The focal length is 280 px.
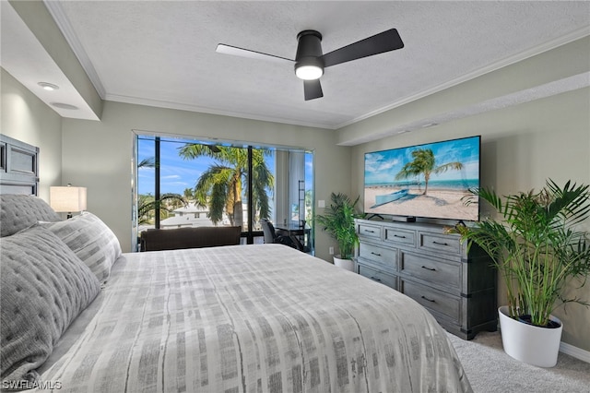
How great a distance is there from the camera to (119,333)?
997mm

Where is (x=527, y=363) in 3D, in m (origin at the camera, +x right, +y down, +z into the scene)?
(1.81, 1.30, 2.14)

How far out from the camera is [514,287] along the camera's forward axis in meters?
2.66

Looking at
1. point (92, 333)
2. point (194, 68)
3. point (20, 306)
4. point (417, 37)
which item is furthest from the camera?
point (194, 68)

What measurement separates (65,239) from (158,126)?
2.42 m

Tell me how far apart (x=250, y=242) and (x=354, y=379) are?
4.32 metres

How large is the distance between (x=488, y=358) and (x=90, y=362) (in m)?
2.71

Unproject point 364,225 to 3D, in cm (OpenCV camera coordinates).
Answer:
(96, 40, 381)

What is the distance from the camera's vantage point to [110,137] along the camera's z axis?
11.2 feet

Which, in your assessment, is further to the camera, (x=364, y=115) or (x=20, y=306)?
(x=364, y=115)

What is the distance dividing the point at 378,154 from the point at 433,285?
1.93 metres

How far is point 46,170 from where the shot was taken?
274cm

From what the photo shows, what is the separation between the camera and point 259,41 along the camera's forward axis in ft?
7.07

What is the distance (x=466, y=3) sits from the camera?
5.66ft

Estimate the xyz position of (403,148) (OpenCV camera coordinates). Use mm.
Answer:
(1424, -636, 3625)

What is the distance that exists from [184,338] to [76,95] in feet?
8.52

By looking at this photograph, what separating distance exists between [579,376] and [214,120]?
4449mm

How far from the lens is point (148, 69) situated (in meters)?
2.67

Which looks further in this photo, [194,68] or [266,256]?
[194,68]

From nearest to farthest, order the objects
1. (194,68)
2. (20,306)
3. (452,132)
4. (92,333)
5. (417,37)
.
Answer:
(20,306) < (92,333) < (417,37) < (194,68) < (452,132)

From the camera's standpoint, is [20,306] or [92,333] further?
[92,333]

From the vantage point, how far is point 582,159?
2270 millimetres

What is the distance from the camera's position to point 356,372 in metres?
1.08
